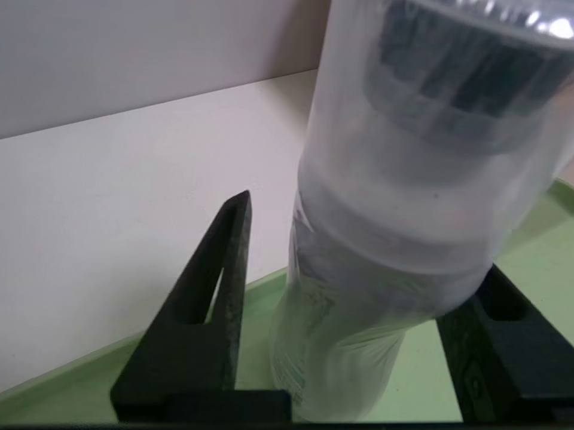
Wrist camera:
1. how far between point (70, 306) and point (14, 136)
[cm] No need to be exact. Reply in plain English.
The direct distance between point (70, 306) and point (14, 136) works out to 14 cm.
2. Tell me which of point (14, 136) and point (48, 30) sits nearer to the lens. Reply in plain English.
In the comparison between point (14, 136) and point (48, 30), the closer to the camera is point (48, 30).
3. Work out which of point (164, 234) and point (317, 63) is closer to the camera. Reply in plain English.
In this photo, of point (164, 234) and point (317, 63), the one closer to the camera is point (164, 234).
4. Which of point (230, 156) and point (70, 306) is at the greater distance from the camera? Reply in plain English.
Of the two, point (230, 156) and point (70, 306), the farther is point (230, 156).
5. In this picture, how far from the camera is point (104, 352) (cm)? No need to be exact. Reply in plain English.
Along the camera's viewing axis, point (104, 352) is 16 cm out.
